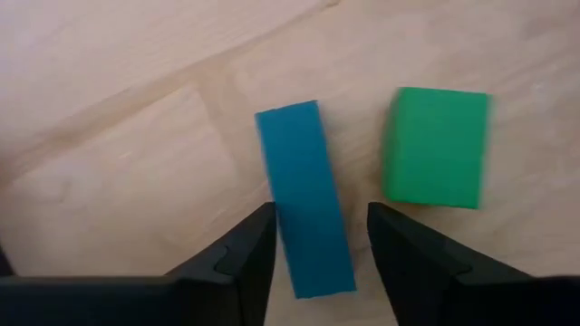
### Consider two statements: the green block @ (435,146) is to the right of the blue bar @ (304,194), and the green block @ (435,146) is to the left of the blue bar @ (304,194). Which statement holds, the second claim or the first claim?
the first claim

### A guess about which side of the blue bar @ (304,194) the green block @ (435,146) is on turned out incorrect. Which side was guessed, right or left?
left

